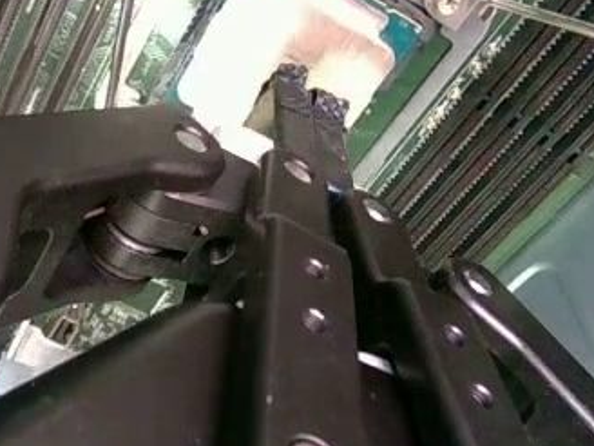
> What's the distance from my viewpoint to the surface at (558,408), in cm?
10.8 cm
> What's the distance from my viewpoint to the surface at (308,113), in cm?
15.2 cm
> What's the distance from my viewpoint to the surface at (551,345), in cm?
11.8 cm
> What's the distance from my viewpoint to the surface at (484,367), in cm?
9.5 cm
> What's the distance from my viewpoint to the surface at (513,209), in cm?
20.6 cm
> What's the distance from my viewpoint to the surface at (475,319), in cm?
11.6 cm
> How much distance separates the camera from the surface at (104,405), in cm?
6.6 cm
